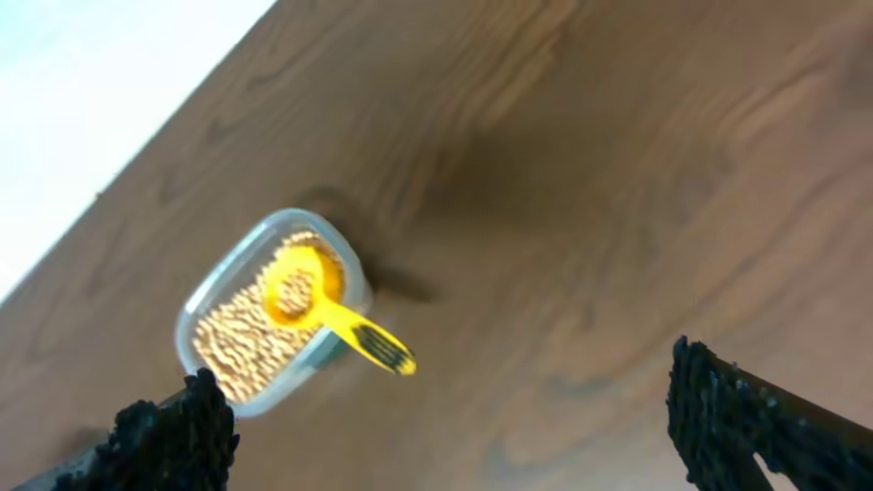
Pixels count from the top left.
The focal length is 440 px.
Input: In 3D, how far are the fingertips from the yellow scoop at 304,274?
(1) 11.6 inches (2) 23.2 inches
Output: 1
